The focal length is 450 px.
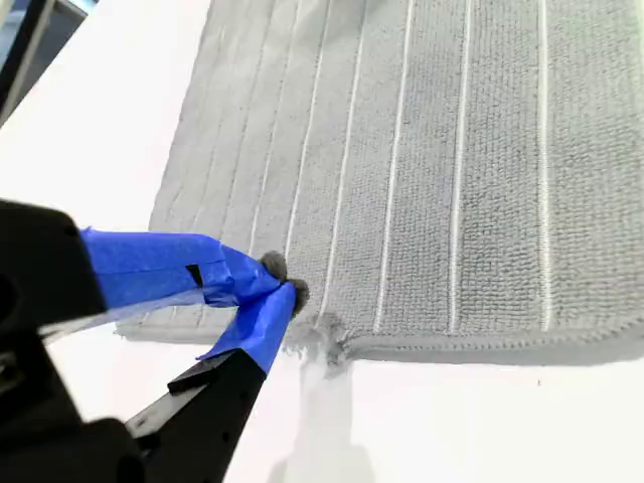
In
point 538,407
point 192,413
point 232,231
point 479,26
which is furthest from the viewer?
point 232,231

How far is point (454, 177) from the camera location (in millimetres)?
148

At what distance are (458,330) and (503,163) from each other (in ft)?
0.17

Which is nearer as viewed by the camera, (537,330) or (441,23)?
(537,330)

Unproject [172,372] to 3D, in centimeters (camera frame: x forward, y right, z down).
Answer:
(21.9, -7.3, 6.3)

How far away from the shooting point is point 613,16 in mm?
130

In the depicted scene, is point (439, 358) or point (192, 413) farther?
point (439, 358)

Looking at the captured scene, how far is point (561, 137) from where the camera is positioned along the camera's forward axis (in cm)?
12.8

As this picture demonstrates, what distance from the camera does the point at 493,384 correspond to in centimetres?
11.9

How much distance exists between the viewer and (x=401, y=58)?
0.19 meters

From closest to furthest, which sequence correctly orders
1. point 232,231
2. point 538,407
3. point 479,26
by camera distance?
point 538,407
point 479,26
point 232,231

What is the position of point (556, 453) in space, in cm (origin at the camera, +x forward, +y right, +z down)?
(10.5, 5.3, 4.9)

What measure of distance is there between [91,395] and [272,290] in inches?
7.97

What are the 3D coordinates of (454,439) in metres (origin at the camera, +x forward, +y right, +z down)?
(0.121, 0.034, 0.053)

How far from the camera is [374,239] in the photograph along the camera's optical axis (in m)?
0.16

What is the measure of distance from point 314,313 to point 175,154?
0.623 feet

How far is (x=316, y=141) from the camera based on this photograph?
8.06 inches

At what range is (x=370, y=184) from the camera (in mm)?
172

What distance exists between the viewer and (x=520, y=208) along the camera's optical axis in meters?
0.13

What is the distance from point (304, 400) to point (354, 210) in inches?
2.80

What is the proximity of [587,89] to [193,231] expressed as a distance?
0.640 ft

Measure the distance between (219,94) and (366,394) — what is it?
22.2 cm
